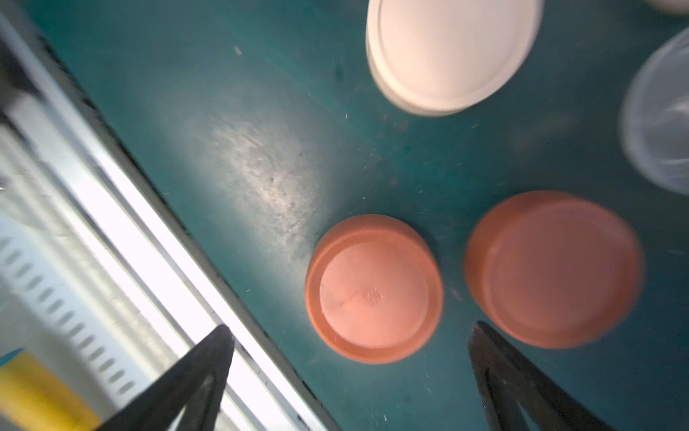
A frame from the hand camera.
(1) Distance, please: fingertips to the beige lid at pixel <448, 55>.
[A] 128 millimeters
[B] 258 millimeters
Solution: A
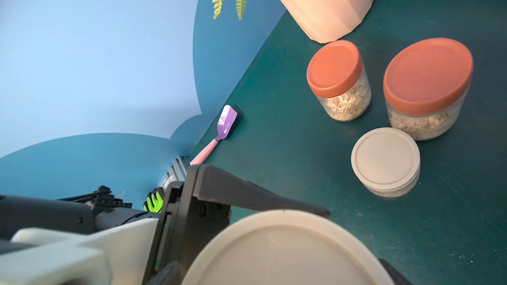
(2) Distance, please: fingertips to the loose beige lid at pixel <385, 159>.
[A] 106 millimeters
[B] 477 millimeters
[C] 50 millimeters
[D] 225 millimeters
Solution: D
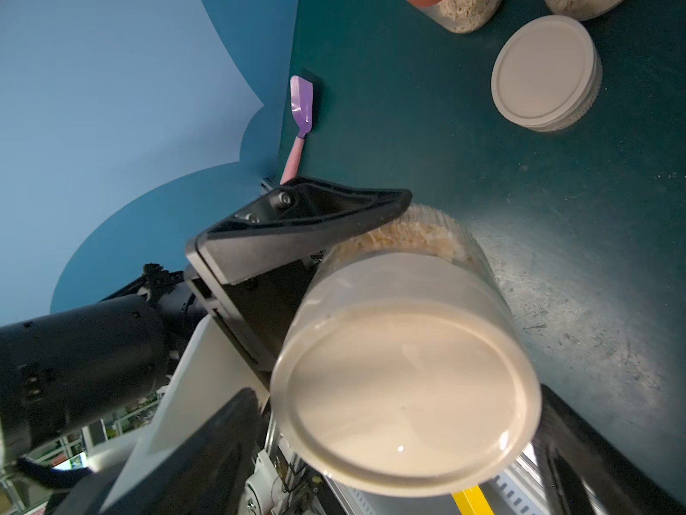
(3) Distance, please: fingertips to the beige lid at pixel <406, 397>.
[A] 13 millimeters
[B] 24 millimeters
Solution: A
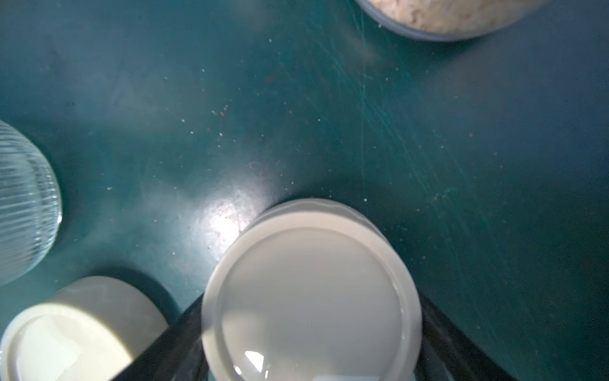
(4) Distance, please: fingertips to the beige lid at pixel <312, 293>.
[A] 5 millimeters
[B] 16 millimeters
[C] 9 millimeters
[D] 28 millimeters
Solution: D
